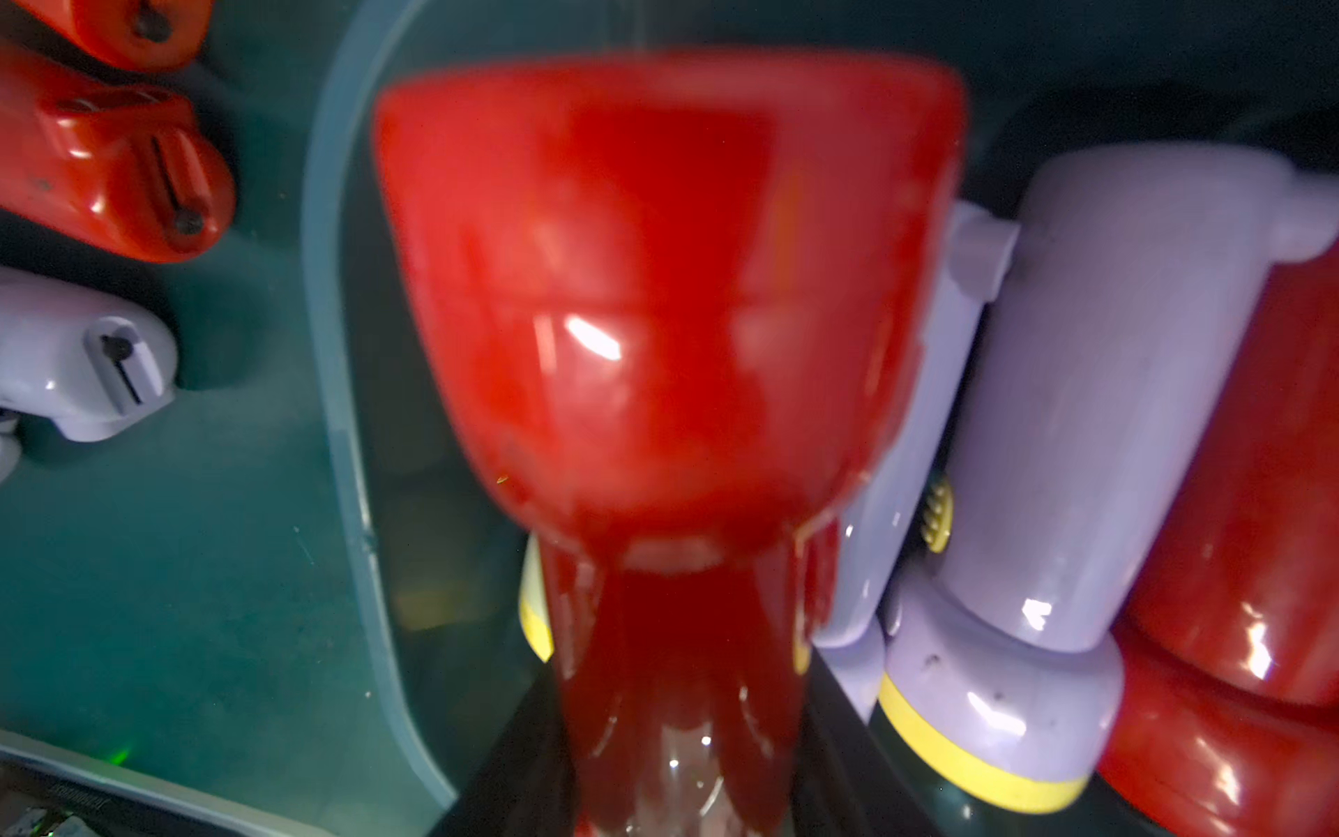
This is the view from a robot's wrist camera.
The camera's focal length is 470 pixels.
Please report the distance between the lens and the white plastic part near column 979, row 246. 8 cm
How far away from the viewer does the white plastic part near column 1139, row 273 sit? 8 cm
